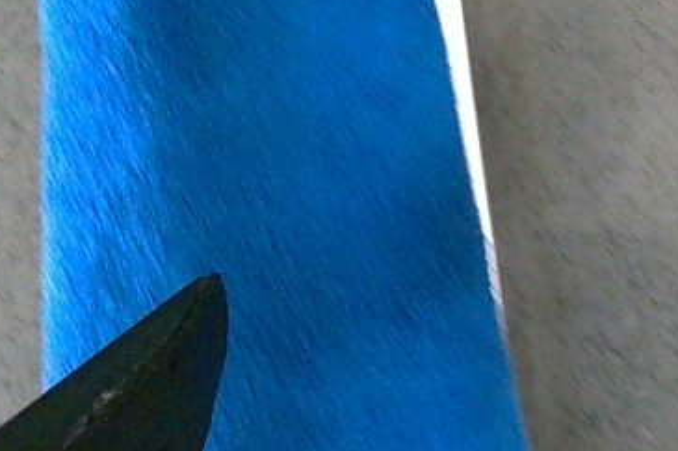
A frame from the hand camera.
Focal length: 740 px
<question>what depth is the blue towel @ x=253, y=123 at
1. 29.7 cm 2. 16.7 cm 3. 93.7 cm 4. 52.8 cm</question>
<answer>2. 16.7 cm</answer>
<question>The blue towel @ x=253, y=123, left of the hand or right of it?
1. right 2. left</question>
<answer>2. left</answer>
